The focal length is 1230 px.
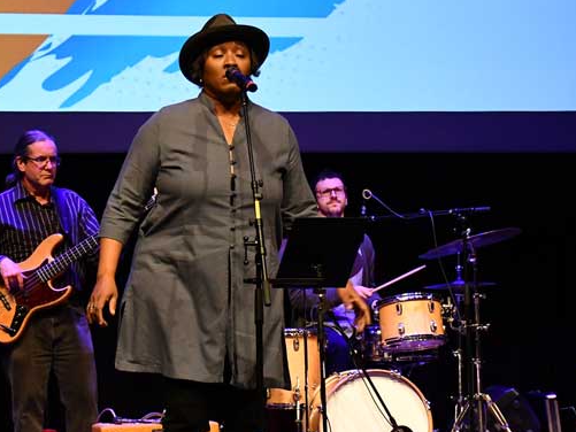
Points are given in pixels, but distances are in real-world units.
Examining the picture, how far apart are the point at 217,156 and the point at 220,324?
1.77ft

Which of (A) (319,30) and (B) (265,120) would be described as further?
(A) (319,30)

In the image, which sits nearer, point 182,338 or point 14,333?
point 182,338

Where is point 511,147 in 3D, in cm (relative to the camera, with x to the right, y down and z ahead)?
(126, -39, 698)

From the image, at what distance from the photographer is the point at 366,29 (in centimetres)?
689

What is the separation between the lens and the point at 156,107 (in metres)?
6.62

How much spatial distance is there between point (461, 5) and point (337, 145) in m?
1.10

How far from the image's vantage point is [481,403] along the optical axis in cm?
646

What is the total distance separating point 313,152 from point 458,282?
1065mm

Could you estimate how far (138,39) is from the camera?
21.9 ft

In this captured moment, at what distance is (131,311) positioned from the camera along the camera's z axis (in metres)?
3.80

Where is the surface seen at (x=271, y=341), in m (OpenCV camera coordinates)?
(-0.05, 0.39, 3.79)

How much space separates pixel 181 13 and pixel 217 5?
209mm

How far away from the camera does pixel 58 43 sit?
660 centimetres

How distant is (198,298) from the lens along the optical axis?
12.3 ft

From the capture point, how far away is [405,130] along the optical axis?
6871 millimetres

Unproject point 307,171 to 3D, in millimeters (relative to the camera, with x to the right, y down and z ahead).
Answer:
(122, -278, 7740)

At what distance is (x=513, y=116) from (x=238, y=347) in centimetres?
368

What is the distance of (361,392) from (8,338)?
1.85m

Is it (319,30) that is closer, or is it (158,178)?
(158,178)

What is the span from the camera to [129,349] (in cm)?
377
